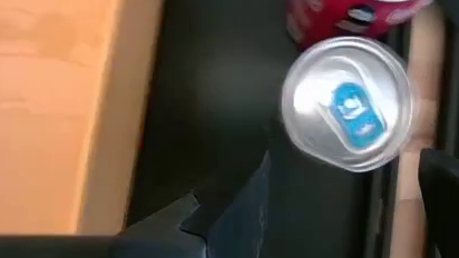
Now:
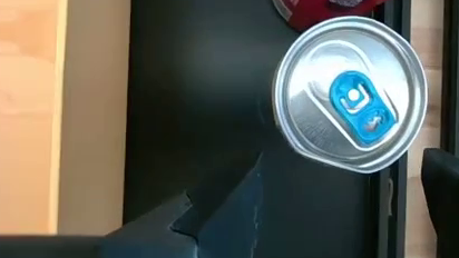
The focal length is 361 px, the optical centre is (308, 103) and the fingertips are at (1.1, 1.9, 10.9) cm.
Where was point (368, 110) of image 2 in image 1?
[361, 118]
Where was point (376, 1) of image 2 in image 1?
[378, 29]
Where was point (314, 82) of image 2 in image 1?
[317, 91]
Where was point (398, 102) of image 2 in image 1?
[387, 113]
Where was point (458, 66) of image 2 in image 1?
[452, 98]
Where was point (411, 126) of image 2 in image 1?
[398, 135]
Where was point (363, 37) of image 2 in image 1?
[362, 55]
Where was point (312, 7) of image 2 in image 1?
[321, 30]
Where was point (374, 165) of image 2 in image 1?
[364, 166]
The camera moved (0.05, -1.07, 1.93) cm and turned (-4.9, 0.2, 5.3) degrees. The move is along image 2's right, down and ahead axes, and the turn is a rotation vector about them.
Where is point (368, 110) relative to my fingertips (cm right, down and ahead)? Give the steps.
In image 1: (361, 118)
Lens distortion: small
With the camera's turn undone = (361, 118) rotated by (4.9, -0.2, -5.3) degrees = (359, 82)
Shift in y = 82 - 110 = -28 px
Pixels from centre = 82 - 103 = -21 px
Depth = (focal length * move down - pixels from centre * move ahead) / shift = (361 * (-1.07) - (-21) * 1.93) / (-28) = (-386.27 - (-40.53)) / (-28) = -345.74 / (-28) = 12.3 cm
Right of the camera = (x - centre x) * depth / focal length = (368 - 308) * 12.3 / 361 = 2.0 cm
Down from the camera = (y - centre y) * depth / focal length = (110 - 103) * 12.3 / 361 = 0.2 cm
Offset = (right, down, depth) - fingertips = (2.0, 0.2, 12.3) - (1.1, 1.9, 10.9) = (0.9, -1.7, 1.4) cm
Is that point where the fingertips would close? no
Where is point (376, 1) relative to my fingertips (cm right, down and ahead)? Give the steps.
In image 1: (378, 29)
Lens distortion: small
With the camera's turn undone = (378, 29) rotated by (4.9, -0.2, -5.3) degrees = (370, -10)
Shift in y = -10 - 1 = -11 px
Pixels from centre = -10 - 103 = -113 px
Depth = (focal length * move down - pixels from centre * move ahead) / shift = (361 * (-1.07) - (-113) * 1.93) / (-11) = (-386.27 - (-218.09)) / (-11) = -168.18 / (-11) = 15.3 cm
Right of the camera = (x - centre x) * depth / focal length = (376 - 308) * 15.3 / 361 = 2.9 cm
Down from the camera = (y - centre y) * depth / focal length = (1 - 103) * 15.3 / 361 = -4.3 cm
Offset = (right, down, depth) - fingertips = (2.9, -4.3, 15.3) - (1.1, 1.9, 10.9) = (1.8, -6.2, 4.4) cm
Is that point where the fingertips would close? no
